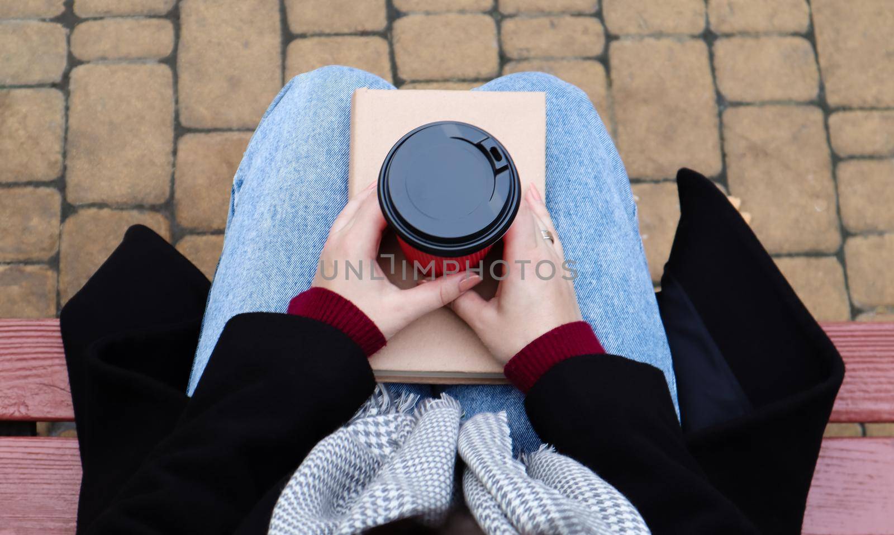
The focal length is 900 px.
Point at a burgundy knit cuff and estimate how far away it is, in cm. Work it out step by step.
Position in the image: (339, 317)
Edge pixels: (298, 294), (384, 342)
Size in the image = √((384 − 298)² + (342 − 294)²) = 98 px
Real size ≈ 6.7 cm
Depth = focal length × real size / size in the image = 900 × 6.7 / 98 = 61.5 cm
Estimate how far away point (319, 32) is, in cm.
104.2
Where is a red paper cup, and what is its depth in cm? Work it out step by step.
Position in the image: (448, 194)
Edge pixels: (439, 275), (453, 121)
Size in the image = √((453 − 439)² + (275 − 121)²) = 155 px
Real size ≈ 9.1 cm
Depth = focal length × real size / size in the image = 900 × 9.1 / 155 = 52.8 cm
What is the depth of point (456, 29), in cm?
104.8
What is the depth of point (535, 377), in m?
0.607
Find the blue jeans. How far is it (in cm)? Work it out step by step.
Position in the image: (317, 192)
Edge pixels: (232, 195), (643, 252)
Size in the image = √((643 − 232)² + (252 − 195)²) = 415 px
Real size ≈ 32.3 cm
Depth = focal length × real size / size in the image = 900 × 32.3 / 415 = 70.0 cm
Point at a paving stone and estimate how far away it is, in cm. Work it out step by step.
Position in the image: (782, 175)
Edge pixels: (757, 107), (813, 250)
Size in the image = √((813 − 757)² + (250 − 107)²) = 154 px
Real size ≈ 17.4 cm
Depth = focal length × real size / size in the image = 900 × 17.4 / 154 = 101.7 cm
